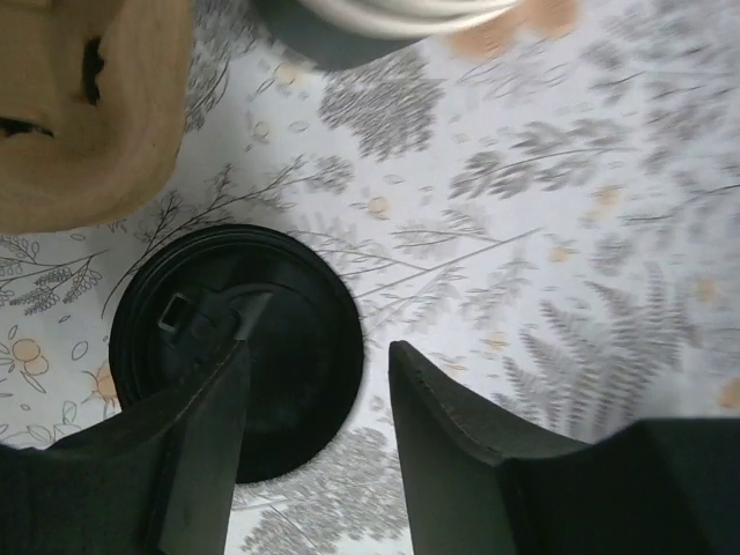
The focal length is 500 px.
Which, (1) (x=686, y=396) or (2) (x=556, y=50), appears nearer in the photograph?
(2) (x=556, y=50)

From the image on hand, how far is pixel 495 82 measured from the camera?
0.818 feet

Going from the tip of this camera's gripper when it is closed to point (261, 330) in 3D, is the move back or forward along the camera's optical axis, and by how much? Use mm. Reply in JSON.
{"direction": "forward", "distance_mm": 42}

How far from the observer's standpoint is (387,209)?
24.3 cm

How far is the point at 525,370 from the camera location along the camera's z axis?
0.286 m

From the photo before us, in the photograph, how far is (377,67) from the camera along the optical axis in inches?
9.03

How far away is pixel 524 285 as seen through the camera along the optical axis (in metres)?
0.276

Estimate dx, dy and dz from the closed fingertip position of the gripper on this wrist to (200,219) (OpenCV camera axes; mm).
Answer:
(-60, -46, 67)

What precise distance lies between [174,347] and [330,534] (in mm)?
150

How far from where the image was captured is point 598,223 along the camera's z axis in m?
0.284

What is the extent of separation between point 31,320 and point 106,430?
159 mm

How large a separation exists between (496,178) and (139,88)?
18.1 centimetres

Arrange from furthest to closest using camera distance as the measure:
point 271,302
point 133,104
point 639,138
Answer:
point 639,138 > point 271,302 > point 133,104

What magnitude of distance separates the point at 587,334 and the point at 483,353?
0.067m

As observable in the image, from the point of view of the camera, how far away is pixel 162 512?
0.060m

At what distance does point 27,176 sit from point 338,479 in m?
0.205

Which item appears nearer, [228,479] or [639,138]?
[228,479]

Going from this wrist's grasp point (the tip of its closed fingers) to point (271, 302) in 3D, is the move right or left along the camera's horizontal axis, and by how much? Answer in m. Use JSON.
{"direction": "left", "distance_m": 0.024}

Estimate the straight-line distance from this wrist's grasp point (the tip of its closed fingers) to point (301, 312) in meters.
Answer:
0.047

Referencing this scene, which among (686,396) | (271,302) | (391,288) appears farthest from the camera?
(686,396)

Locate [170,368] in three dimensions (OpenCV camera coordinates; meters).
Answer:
(-0.076, 0.034, 0.182)

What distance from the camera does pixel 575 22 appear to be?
25.7 centimetres

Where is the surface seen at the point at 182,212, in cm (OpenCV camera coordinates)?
(-8.3, -2.9, 21.2)

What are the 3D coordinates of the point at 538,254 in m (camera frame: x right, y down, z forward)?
(0.090, -0.012, 0.275)

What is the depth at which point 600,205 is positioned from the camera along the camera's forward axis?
282 mm

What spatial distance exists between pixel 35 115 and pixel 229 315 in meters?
0.094

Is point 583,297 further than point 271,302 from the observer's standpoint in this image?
Yes
